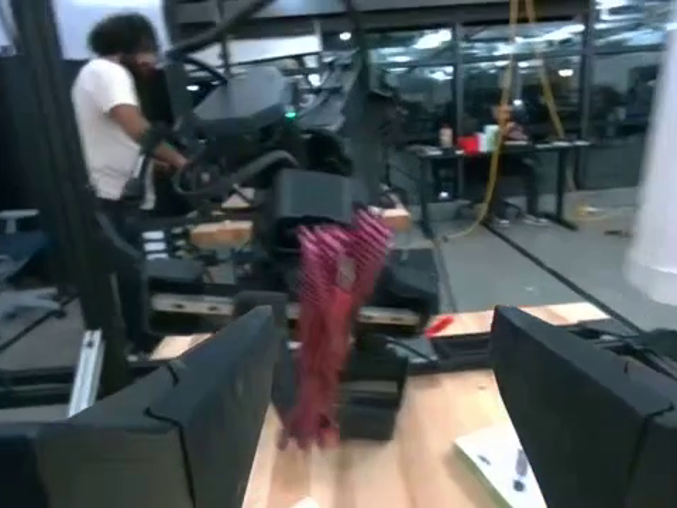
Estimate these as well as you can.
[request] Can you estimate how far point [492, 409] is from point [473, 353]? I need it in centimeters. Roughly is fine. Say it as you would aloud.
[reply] eleven centimetres
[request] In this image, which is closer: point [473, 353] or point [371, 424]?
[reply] point [371, 424]
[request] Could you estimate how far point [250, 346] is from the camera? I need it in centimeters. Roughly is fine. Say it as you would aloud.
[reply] eight centimetres
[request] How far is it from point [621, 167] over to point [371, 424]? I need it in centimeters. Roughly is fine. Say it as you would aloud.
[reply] five hundred seven centimetres
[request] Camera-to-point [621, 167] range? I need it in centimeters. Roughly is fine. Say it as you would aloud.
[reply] four hundred fifty-seven centimetres
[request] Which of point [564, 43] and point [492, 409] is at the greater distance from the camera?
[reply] point [564, 43]
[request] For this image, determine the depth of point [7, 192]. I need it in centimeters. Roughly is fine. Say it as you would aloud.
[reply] three hundred thirty centimetres
